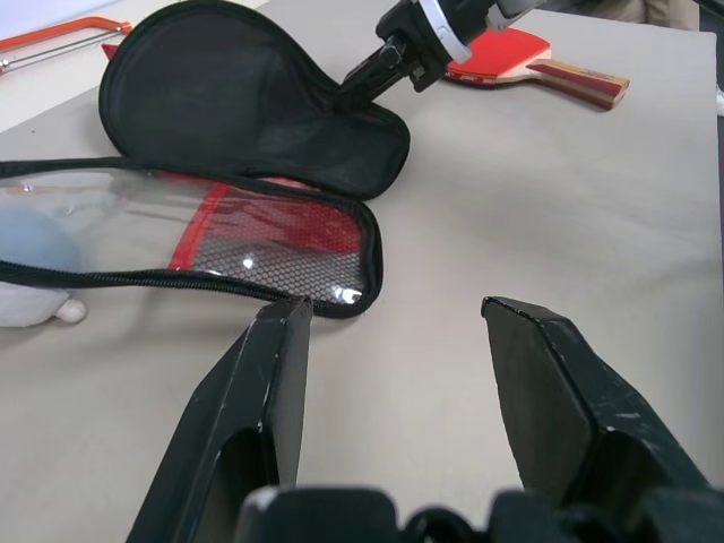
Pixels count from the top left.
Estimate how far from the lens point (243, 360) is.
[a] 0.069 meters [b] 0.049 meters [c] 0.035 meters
a
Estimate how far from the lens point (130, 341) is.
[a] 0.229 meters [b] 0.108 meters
a
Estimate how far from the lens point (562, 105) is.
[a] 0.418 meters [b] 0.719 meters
a
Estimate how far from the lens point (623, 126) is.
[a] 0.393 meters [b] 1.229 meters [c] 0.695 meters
a
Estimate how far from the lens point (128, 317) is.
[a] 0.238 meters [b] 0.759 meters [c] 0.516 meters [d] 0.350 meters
a
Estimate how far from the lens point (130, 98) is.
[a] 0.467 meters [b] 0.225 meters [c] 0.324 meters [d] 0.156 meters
c
